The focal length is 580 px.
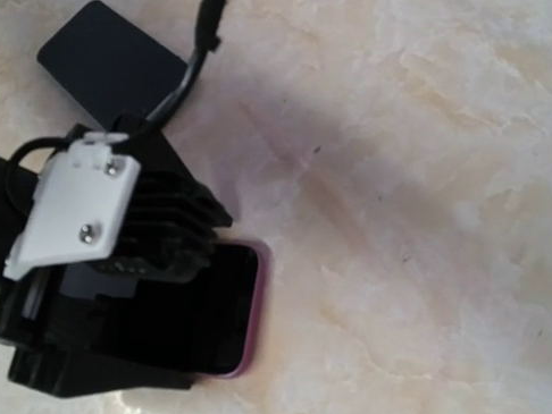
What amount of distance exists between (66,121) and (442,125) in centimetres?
26.1

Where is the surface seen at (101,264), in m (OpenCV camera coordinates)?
(-0.060, 0.020, 0.196)

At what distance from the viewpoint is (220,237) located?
1.067 feet

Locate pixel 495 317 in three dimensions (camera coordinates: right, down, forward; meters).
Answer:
(0.104, 0.052, 0.262)

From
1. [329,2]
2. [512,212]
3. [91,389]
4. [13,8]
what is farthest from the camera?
[13,8]

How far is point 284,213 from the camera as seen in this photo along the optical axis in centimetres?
31.9

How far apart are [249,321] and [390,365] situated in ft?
0.240

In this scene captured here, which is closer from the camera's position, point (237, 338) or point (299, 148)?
point (237, 338)

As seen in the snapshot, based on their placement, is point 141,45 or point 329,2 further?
point 141,45

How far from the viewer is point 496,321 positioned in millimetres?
262

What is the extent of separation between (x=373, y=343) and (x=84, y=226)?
0.504ft

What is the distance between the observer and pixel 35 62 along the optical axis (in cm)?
44.3

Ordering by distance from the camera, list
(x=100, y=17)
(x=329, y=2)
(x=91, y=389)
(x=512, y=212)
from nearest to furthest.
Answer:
(x=91, y=389) < (x=512, y=212) < (x=329, y=2) < (x=100, y=17)

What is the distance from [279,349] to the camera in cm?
28.9

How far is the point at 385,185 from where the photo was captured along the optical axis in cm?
30.6

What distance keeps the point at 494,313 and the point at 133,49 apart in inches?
11.54

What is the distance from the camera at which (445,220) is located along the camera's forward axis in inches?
11.36

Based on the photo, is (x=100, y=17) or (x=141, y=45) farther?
(x=100, y=17)

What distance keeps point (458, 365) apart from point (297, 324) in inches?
3.23

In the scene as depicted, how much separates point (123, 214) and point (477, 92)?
215 mm

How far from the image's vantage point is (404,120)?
1.043 feet

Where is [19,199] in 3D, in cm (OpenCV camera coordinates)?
(-11.0, -0.3, 23.7)

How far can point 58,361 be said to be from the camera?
0.229 meters
